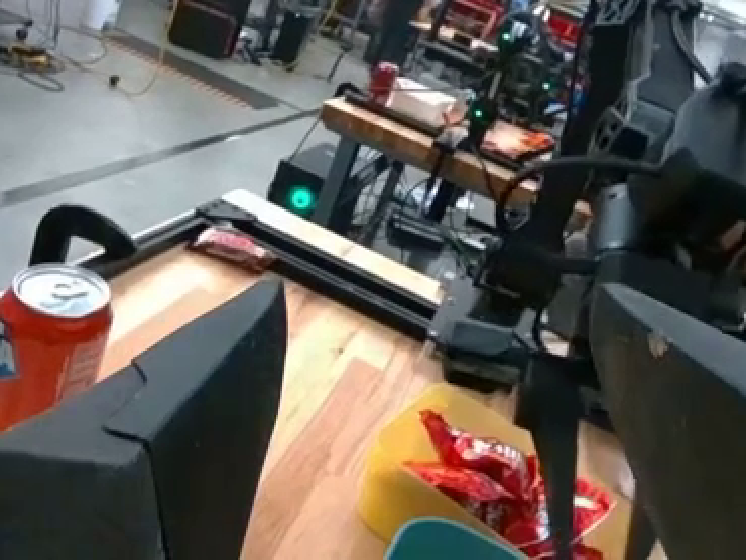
Question: Give the horizontal offset in the image from the fingertips to the red can @ (53, 317). In centimetres, please. Reply in plain English.
Answer: The left-right offset of the red can @ (53, 317) with respect to the end effector is 20.4 centimeters to the left.

Question: To aim the TCP right at the red can @ (53, 317), is that up or down in the image? Reply in plain English.
Answer: Going by the hand-eye camera, the hand must shift toward the red can @ (53, 317) down.

Question: Distance the end effector must still advance to draw level with the red can @ (53, 317)? In centimetres, please. Reply in plain English.
Answer: For the fingertips to be even with the red can @ (53, 317), the arm must advance 23.3 centimeters.

